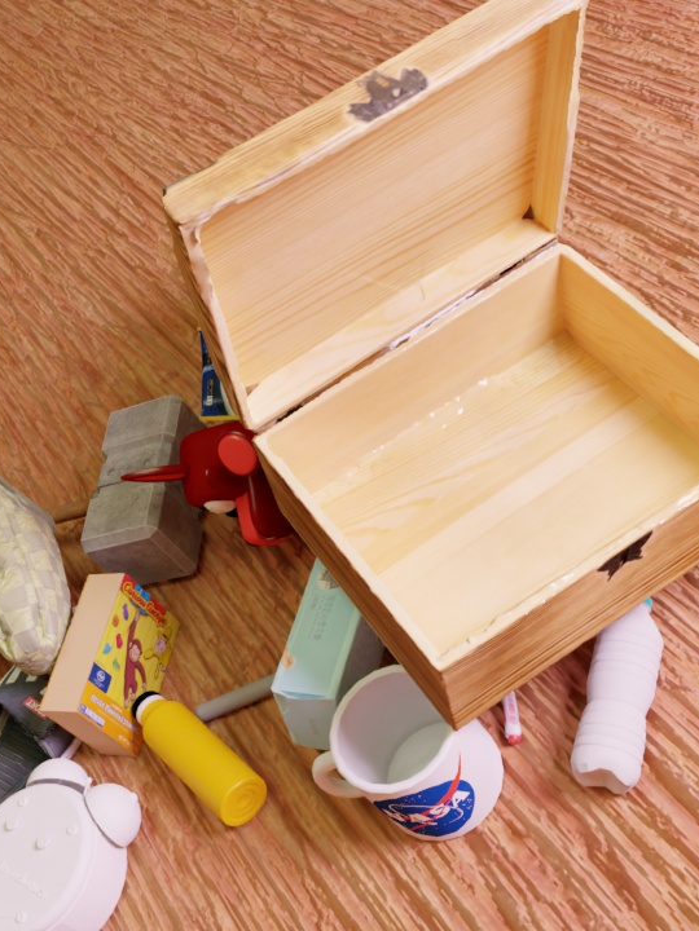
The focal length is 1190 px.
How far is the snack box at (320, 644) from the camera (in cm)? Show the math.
Endpoints: (347, 595), (294, 744)
Actual size ≈ 12.0 cm
Apparent size = √((347 - 294)² + (744 - 595)²) = 158 px
Distance = focal length × actual size / apparent size = 1190 × 12.0 / 158 = 90.4 cm
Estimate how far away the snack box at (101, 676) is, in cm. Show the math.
Endpoints: (142, 586), (84, 743)
Actual size ≈ 14.2 cm
Apparent size = √((142 - 84)² + (743 - 586)²) = 167 px
Distance = focal length × actual size / apparent size = 1190 × 14.2 / 167 = 101.2 cm
